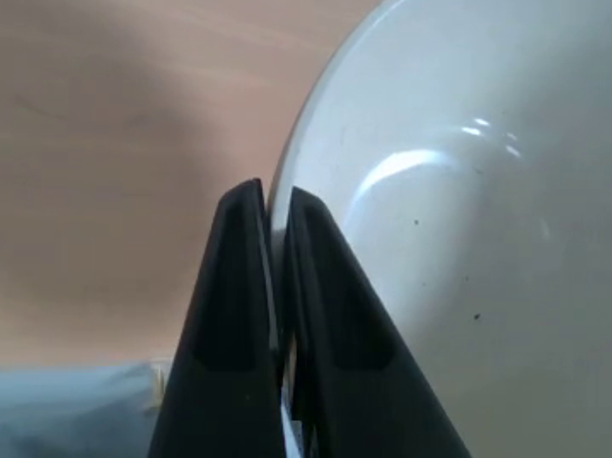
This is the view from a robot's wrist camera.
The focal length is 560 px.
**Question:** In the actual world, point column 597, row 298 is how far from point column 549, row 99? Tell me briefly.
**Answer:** Approximately 0.062 meters.

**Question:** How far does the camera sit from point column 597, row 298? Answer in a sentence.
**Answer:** It's 0.180 meters away.

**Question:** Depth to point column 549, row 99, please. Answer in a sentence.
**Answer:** I'd say 0.178 meters.

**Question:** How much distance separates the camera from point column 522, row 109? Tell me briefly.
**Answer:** Roughly 0.181 meters.

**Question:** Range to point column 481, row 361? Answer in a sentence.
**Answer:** It's 0.181 meters away.

